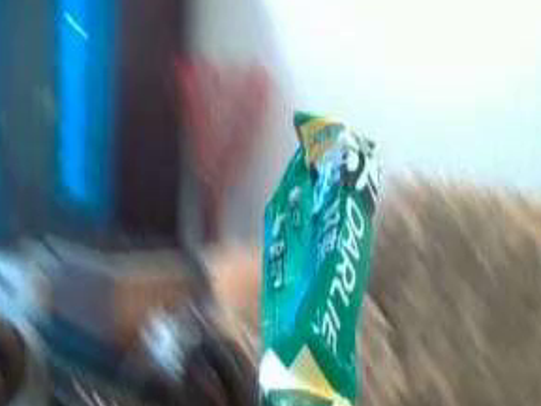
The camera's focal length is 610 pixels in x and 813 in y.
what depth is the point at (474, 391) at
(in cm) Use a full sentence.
The image puts the point at (474, 391) at a depth of 155 cm.
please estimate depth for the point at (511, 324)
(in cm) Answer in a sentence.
The distance from the camera to the point at (511, 324) comes out to 153 cm.
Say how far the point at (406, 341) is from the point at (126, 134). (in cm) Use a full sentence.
The actual distance between the point at (406, 341) and the point at (126, 134) is close to 147 cm.
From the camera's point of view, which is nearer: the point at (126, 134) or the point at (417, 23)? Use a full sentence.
Between the point at (126, 134) and the point at (417, 23), the one closer to the camera is the point at (417, 23).
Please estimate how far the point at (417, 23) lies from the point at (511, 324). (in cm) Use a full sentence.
From the point at (417, 23) to the point at (511, 324) it is 89 cm.
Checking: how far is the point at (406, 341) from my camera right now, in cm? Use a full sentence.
The estimated depth of the point at (406, 341) from the camera is 169 cm.
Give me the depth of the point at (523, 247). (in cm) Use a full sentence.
The point at (523, 247) has a depth from the camera of 156 cm.
